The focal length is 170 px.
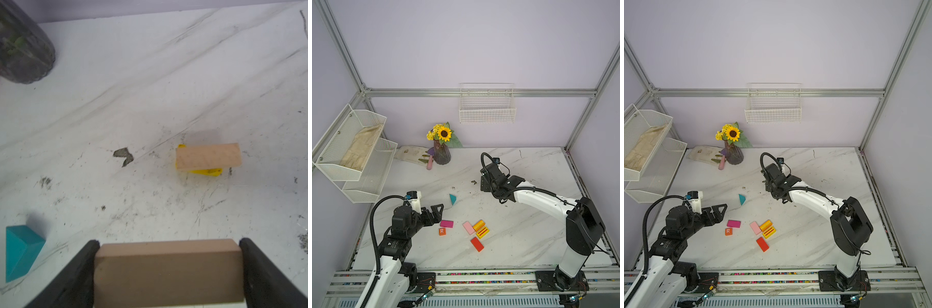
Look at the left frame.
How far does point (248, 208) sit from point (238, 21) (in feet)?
1.010

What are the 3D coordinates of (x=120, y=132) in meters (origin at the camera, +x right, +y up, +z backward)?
(-0.051, 0.032, -0.275)

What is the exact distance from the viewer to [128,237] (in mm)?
231

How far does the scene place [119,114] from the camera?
284 millimetres

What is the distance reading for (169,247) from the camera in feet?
0.309

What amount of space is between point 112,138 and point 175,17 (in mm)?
251

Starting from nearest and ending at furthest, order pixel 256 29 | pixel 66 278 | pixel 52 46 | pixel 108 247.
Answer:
pixel 66 278 < pixel 108 247 < pixel 256 29 < pixel 52 46

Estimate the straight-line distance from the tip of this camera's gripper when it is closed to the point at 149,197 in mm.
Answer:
146

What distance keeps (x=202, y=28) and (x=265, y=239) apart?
33.4cm

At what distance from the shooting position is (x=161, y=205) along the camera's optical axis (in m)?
0.235

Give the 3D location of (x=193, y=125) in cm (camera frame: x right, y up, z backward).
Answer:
(6.1, 4.1, -25.8)

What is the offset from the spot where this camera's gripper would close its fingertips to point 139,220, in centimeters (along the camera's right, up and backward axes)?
(-2.4, -3.4, -13.9)

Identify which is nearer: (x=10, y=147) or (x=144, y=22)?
(x=10, y=147)

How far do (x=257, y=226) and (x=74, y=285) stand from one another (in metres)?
0.214

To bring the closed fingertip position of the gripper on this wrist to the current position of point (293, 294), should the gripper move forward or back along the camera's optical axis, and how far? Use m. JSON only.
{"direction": "back", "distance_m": 0.039}

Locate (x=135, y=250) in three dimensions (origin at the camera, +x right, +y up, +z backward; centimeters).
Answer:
(-0.9, -4.7, -9.3)

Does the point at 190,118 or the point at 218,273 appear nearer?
the point at 218,273

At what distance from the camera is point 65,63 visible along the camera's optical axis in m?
0.332

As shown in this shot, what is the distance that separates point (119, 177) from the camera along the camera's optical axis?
256 millimetres

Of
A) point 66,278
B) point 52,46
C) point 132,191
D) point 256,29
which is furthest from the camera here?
point 52,46

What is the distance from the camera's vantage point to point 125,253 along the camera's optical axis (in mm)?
90

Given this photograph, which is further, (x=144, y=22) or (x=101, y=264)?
(x=144, y=22)

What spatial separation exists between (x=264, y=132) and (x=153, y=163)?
0.547ft

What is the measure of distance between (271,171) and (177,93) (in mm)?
176

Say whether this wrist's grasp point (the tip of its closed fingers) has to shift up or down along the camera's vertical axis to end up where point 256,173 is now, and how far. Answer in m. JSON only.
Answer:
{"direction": "up", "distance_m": 0.024}

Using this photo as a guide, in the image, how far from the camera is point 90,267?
8.5 cm

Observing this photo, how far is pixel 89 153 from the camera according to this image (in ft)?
0.898
